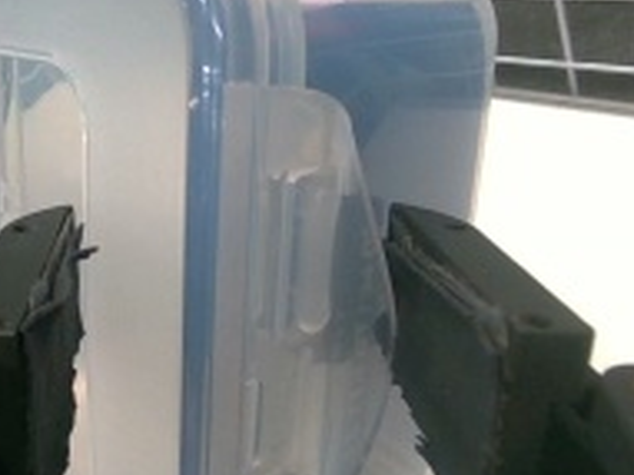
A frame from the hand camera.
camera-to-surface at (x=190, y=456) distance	88 mm.
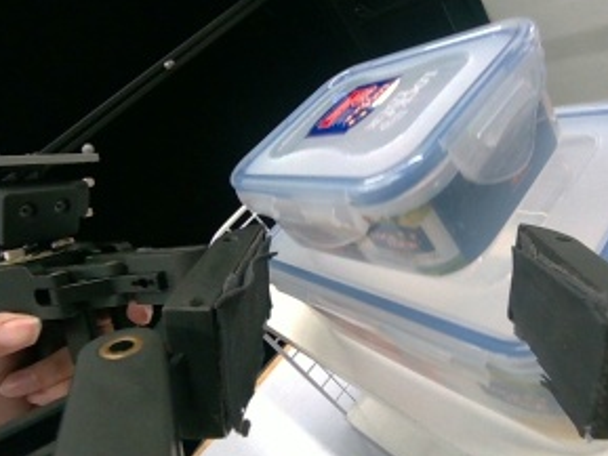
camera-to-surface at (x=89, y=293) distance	221 mm.
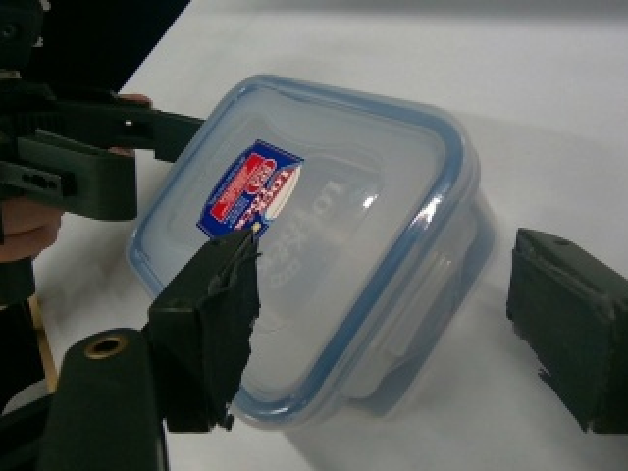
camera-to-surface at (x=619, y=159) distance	124 mm.
